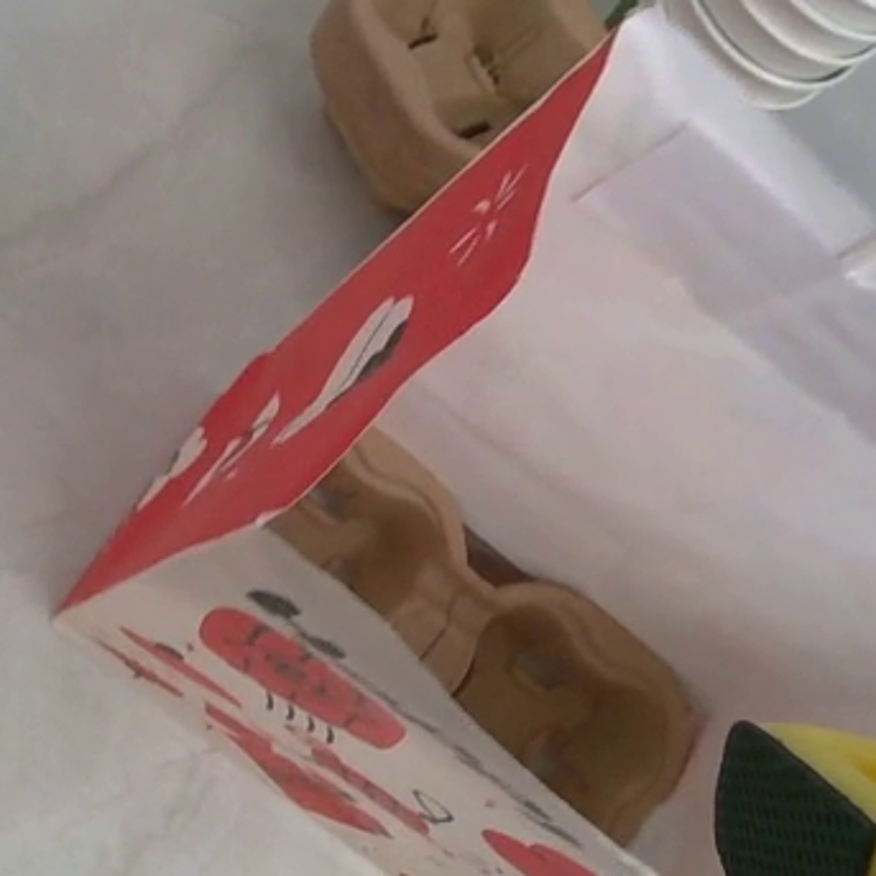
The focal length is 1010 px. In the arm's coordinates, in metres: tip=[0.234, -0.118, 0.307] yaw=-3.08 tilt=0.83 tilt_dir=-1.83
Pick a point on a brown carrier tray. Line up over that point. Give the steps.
Brown carrier tray: at (532, 655)
Spot straight below the gripper: (50, 745)
Gap right in the picture ≈ 0.174 m
Gap up in the picture ≈ 0.031 m
Picture right, in the arm's axes = (cos(yaw), sin(yaw)) = (cos(-3.08), sin(-3.08)) = (-0.998, -0.062)
Picture up, in the arm's axes = (-sin(yaw), cos(yaw)) = (0.062, -0.998)
Move = gap right × picture right + gap up × picture up = 0.174 × (-0.998, -0.062) + 0.031 × (0.062, -0.998) = (-0.172, -0.042) m
Goal = tip + move = (0.234, -0.118) + (-0.172, -0.042) = (0.062, -0.160) m
Length of the move = √((-0.172)² + (-0.042)²) = 0.177 m
Lined up before moving (within 0.02 m)? 0.177 ≥ 0.02, so no
